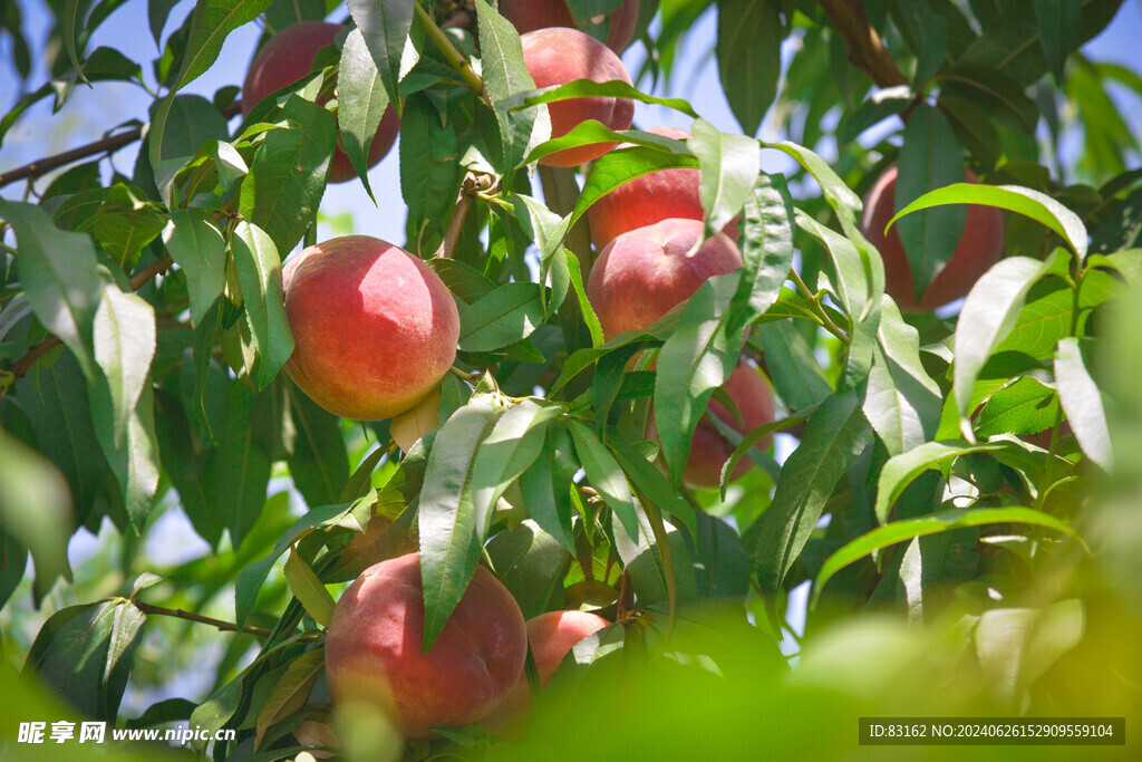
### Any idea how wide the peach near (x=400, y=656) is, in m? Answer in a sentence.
Side to side, the width of the peach near (x=400, y=656) is about 0.073 m.

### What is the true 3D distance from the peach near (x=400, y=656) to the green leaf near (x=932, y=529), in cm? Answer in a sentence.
A straight line from the peach near (x=400, y=656) to the green leaf near (x=932, y=529) would be 21.7 cm long.

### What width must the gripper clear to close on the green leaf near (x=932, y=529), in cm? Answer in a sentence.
Side to side, the width of the green leaf near (x=932, y=529) is about 2.9 cm.

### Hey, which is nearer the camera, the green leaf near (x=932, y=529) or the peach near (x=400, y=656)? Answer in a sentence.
Looking at the green leaf near (x=932, y=529) and the peach near (x=400, y=656), what sits nearer the lens is the green leaf.

